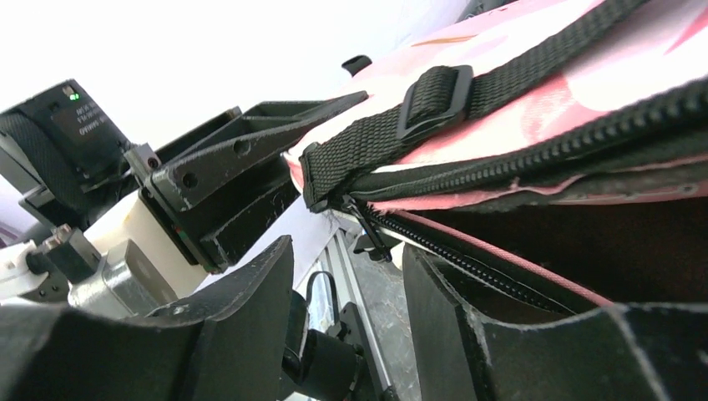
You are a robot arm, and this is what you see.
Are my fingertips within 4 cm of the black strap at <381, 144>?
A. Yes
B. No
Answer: B. No
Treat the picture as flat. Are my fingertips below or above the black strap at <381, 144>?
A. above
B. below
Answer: B. below
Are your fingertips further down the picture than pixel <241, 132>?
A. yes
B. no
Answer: A. yes
